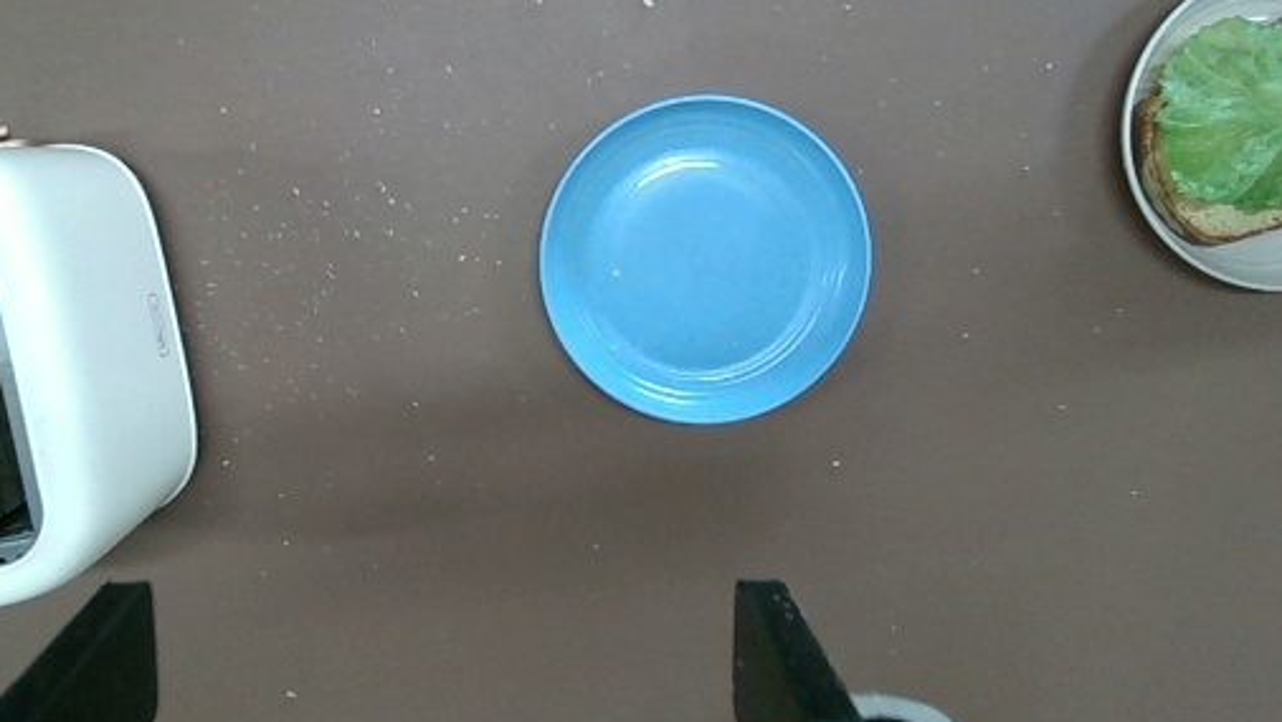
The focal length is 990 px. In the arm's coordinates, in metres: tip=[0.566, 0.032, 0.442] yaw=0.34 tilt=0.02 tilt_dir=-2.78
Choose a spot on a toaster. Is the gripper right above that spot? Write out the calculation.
Toaster: pixel (8, 252)
Going straight down, the gripper lands at: (511, 267)
Error right in the picture ~ -0.228 m
Error up in the picture ~ 0.033 m
Picture right, in the arm's axes = (cos(yaw), sin(yaw)) = (cos(0.34), sin(0.34)) = (0.943, 0.333)
Picture up, in the arm's axes = (-sin(yaw), cos(yaw)) = (-0.333, 0.943)
Move = error right * picture right + error up * picture up = -0.228 * (0.943, 0.333) + 0.033 * (-0.333, 0.943) = (-0.226, -0.045) m
Target = tip + move = (0.566, 0.032) + (-0.226, -0.045) = (0.340, -0.013) m
Length of the move = sqrt((-0.226)**2 + (-0.045)**2) = 0.230 m
Lined up (within 0.02 m)? 0.230 >= 0.02, so no
